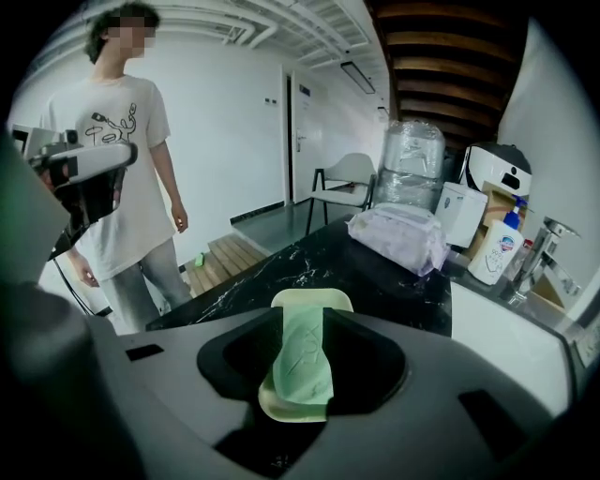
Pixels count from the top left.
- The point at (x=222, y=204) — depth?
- 60.5 inches
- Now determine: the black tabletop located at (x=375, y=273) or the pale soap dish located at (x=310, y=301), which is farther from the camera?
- the black tabletop
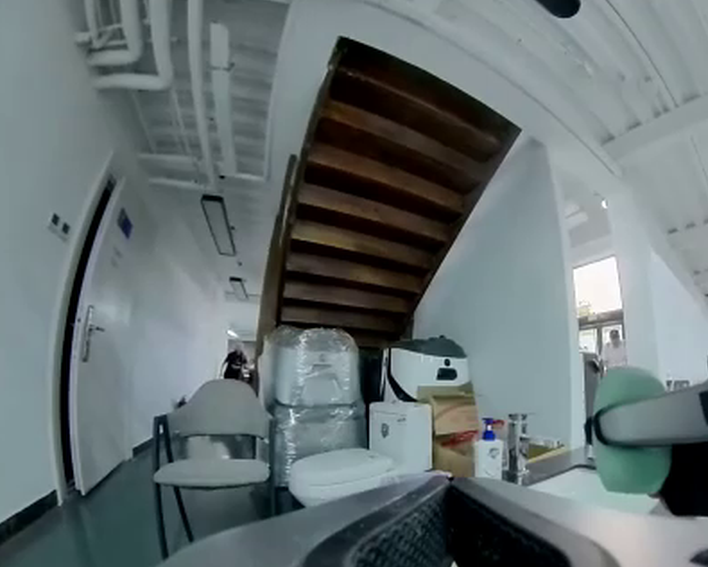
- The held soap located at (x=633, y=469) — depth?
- 3.1 inches
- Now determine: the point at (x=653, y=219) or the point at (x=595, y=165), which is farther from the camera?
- the point at (x=653, y=219)
